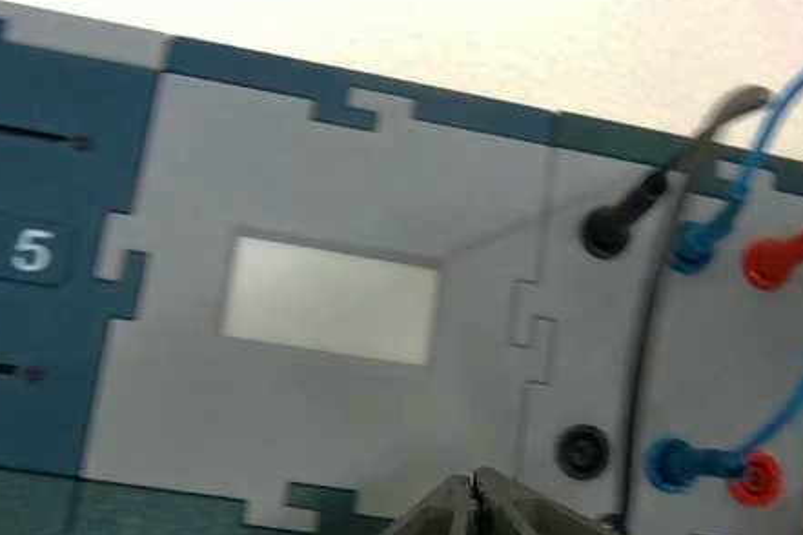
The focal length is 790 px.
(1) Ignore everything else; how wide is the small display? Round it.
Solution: 1 in
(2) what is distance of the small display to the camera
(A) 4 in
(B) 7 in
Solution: (B)
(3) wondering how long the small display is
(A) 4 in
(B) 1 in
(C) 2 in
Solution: (C)
